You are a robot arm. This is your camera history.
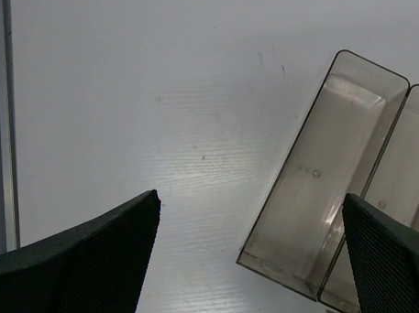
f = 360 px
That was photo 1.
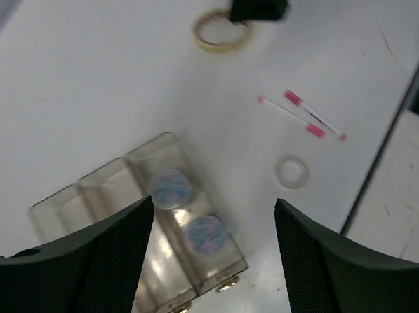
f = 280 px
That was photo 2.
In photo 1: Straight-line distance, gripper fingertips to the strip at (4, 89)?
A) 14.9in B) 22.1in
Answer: A
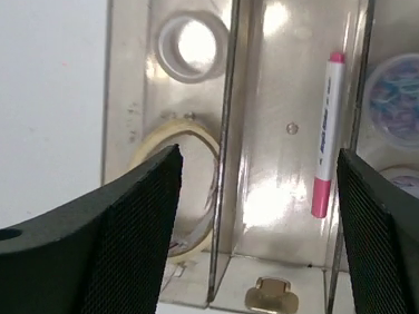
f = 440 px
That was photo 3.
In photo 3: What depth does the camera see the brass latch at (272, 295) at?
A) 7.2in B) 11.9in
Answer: B
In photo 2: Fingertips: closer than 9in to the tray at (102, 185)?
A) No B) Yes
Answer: A
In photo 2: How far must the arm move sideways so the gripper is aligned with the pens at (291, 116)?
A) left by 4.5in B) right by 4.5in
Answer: B
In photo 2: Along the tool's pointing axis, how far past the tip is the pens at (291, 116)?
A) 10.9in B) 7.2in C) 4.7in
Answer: A
